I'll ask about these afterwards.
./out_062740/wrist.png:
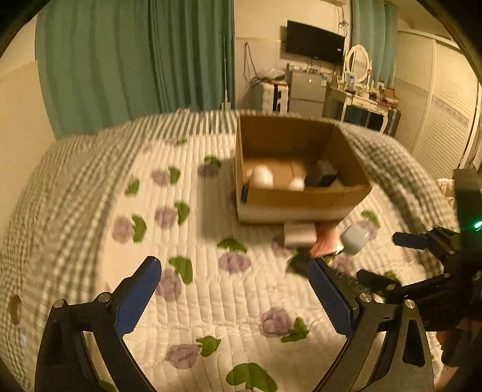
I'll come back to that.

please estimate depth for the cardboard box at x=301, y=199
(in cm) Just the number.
24.7

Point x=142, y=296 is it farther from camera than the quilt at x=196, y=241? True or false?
false

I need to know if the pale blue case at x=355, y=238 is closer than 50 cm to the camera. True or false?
true

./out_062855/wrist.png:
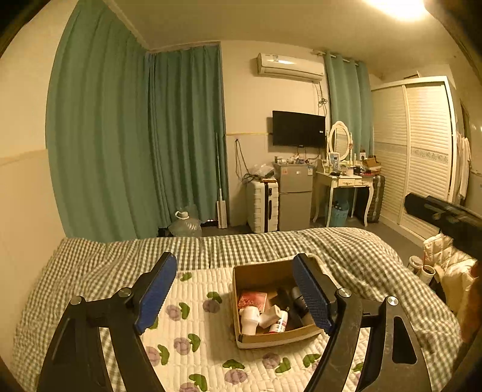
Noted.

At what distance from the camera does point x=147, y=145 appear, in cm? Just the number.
195.7

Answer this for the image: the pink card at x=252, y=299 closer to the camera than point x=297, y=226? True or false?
true

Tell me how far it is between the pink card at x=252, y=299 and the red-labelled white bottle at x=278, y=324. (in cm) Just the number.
11.1

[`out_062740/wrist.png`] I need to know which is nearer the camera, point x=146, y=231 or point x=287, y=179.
point x=146, y=231

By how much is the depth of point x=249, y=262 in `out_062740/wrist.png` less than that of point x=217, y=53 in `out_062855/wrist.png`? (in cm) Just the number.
149.0

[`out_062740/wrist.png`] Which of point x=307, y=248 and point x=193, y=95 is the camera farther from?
point x=193, y=95

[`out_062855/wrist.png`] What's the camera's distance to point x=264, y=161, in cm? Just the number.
220.5

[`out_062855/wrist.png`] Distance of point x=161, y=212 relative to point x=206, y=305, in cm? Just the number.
204.1

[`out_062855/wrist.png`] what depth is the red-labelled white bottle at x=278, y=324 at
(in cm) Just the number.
35.8

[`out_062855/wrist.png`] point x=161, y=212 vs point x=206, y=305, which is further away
point x=161, y=212

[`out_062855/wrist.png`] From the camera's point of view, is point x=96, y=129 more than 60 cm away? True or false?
true

